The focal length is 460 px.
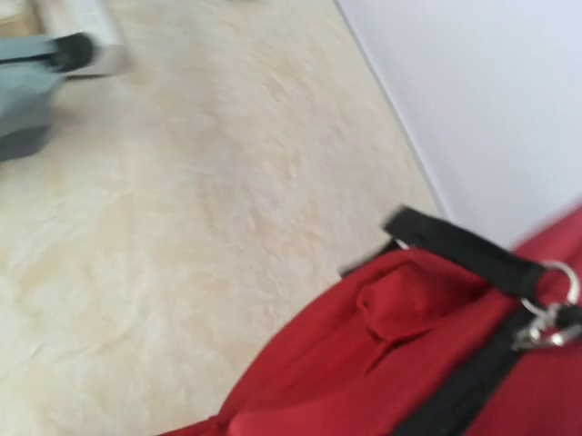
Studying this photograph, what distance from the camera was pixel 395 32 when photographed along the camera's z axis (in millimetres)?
695

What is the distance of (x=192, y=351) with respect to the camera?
0.383 metres

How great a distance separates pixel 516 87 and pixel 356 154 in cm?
22.1

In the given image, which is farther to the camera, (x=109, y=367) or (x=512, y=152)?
(x=512, y=152)

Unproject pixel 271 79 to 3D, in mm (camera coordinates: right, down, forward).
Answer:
(-20, -180, 589)

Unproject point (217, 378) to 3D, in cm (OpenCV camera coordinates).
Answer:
(-5.9, 13.7, 38.2)

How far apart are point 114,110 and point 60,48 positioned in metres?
0.124

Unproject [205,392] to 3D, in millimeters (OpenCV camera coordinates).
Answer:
(-67, 146, 371)

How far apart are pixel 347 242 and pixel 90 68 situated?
33.7 centimetres

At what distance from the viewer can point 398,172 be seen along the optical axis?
61.3 cm

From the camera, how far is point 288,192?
0.512m

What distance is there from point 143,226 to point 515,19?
50.0 cm

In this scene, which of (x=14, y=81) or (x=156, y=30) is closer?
(x=14, y=81)

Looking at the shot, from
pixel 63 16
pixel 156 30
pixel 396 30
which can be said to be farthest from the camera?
pixel 396 30

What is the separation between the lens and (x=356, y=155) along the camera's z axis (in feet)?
1.938

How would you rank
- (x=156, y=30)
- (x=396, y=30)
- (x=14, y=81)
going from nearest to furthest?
(x=14, y=81) → (x=156, y=30) → (x=396, y=30)

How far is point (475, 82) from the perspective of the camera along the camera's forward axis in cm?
58.3

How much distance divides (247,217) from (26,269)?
21.7cm

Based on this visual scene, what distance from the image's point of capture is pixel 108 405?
332 mm

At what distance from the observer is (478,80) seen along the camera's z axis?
57.8 centimetres

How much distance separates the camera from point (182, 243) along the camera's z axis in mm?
426

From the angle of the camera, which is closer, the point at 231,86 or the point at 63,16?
the point at 63,16

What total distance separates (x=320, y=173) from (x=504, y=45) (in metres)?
0.290
